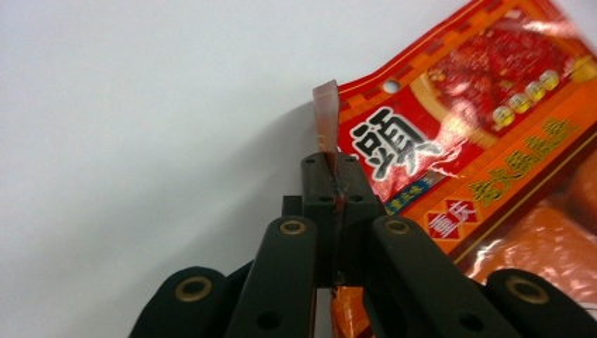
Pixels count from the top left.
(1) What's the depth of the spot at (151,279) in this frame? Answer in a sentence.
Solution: The spot at (151,279) has a depth from the camera of 0.112 metres.
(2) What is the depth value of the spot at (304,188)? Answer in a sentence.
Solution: The photo places the spot at (304,188) at a depth of 0.088 metres.
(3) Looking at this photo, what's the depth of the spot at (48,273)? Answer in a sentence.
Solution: The camera sees the spot at (48,273) at a depth of 0.112 metres.
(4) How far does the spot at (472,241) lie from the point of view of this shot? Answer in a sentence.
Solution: The spot at (472,241) appears at a camera distance of 0.099 metres.
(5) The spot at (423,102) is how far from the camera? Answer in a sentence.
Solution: The range from the camera to the spot at (423,102) is 0.142 metres.
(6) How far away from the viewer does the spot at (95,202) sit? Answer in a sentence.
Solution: Along the camera's viewing axis, the spot at (95,202) is 0.123 metres out.
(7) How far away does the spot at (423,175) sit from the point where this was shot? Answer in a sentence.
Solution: The camera depth at the spot at (423,175) is 0.116 metres.
